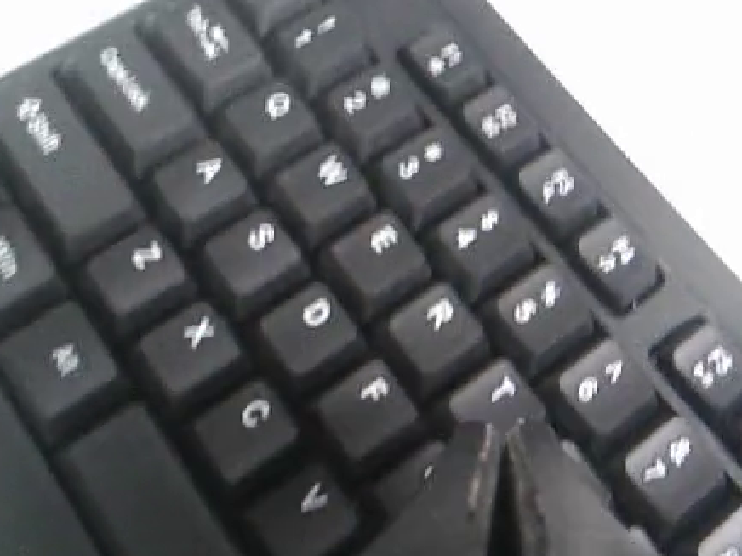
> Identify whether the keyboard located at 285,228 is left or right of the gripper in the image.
The answer is left.
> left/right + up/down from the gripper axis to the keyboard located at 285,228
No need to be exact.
It's 0.04m to the left and 0.03m up.
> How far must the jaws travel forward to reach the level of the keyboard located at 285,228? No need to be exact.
Roughly 0.06m ahead of the tips.
